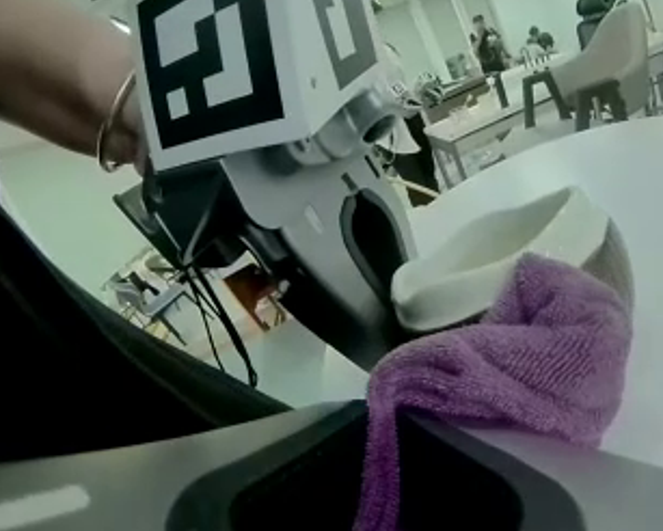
**Question:** How far away does the purple cloth at <504, 355> sit from the point where this was shot?
A) 9.2 centimetres
B) 4.4 centimetres
C) 6.4 centimetres
D) 13.2 centimetres
**Answer:** A) 9.2 centimetres

**Question:** Between pixel <448, 128> and the purple cloth at <504, 355>, how far is it?
A) 169.5 centimetres
B) 79.7 centimetres
C) 116.2 centimetres
**Answer:** A) 169.5 centimetres

**Question:** Which of pixel <249, 44> and pixel <573, 72> is the camera farther from?
A) pixel <573, 72>
B) pixel <249, 44>
**Answer:** A) pixel <573, 72>

